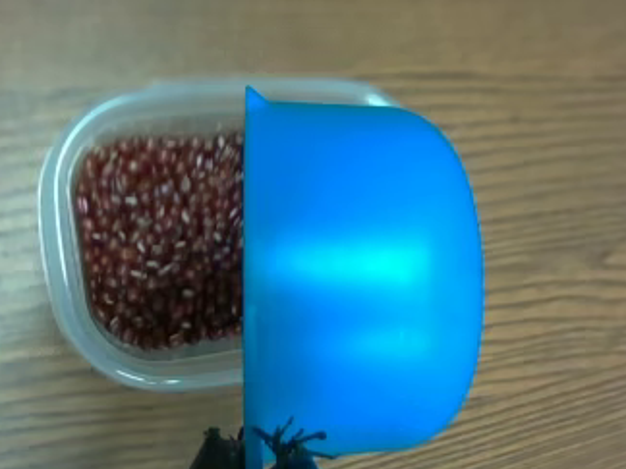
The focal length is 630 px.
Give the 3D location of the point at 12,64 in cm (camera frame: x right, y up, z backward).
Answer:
(-14.1, 8.0, -28.6)

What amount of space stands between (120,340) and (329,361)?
17.2 cm

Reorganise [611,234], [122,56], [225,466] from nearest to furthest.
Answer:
[225,466], [122,56], [611,234]

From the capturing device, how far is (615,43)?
1.412 feet

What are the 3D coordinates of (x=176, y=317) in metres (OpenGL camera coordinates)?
(-0.059, -0.036, -0.267)

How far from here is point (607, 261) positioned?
0.408 meters

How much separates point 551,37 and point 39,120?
0.314m

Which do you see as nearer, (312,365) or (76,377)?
(312,365)

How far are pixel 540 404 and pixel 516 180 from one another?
13.4 cm

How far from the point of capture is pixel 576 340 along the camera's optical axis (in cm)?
39.2

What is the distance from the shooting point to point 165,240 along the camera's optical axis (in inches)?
10.39

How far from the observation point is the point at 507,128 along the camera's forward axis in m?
0.389

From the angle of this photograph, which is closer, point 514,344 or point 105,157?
point 105,157

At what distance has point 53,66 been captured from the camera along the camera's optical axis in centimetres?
29.3

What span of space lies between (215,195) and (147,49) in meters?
0.092

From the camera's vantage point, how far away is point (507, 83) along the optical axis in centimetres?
39.3

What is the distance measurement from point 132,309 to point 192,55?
0.139 meters

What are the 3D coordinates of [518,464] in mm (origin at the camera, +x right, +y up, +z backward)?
(118, -133, -368)

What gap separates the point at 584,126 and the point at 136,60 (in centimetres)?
28.2

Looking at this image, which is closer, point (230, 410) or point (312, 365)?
point (312, 365)

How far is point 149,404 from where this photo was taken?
293 mm

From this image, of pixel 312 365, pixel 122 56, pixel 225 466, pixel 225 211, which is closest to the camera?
pixel 225 466

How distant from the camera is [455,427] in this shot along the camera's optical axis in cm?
35.4
